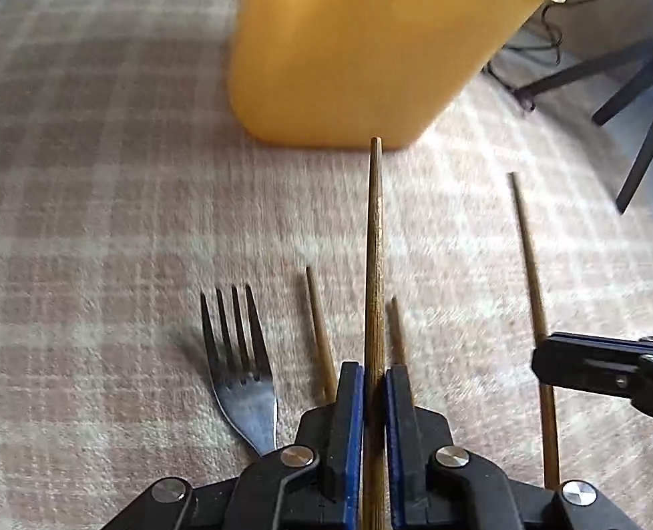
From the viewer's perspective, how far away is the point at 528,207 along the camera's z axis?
26.1 centimetres

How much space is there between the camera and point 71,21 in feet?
0.686

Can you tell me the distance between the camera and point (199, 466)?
0.135 m

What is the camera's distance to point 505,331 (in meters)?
0.206

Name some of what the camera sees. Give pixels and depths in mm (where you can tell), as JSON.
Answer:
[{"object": "metal fork", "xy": [242, 377], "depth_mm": 155}, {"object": "yellow container", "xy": [362, 37], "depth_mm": 148}, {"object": "single wooden chopstick", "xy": [374, 265]}, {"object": "checked beige-and-white cloth", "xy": [35, 183], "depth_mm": 159}]

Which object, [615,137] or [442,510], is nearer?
[442,510]

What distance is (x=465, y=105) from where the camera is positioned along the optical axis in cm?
29.0

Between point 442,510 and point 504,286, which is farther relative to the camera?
point 504,286

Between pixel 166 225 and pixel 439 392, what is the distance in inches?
5.71

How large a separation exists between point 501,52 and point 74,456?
0.480 m

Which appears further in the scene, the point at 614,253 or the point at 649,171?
the point at 649,171

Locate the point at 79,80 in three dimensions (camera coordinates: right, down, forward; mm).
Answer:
(-147, -106, 191)

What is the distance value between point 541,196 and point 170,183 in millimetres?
250

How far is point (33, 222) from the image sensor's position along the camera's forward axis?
5.98 inches

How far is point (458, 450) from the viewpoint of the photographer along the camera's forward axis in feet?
0.252

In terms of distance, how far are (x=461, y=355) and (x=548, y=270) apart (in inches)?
3.95

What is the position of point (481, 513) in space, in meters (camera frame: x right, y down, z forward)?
(0.026, 0.044, 0.059)

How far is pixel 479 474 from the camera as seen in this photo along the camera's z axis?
0.069 metres
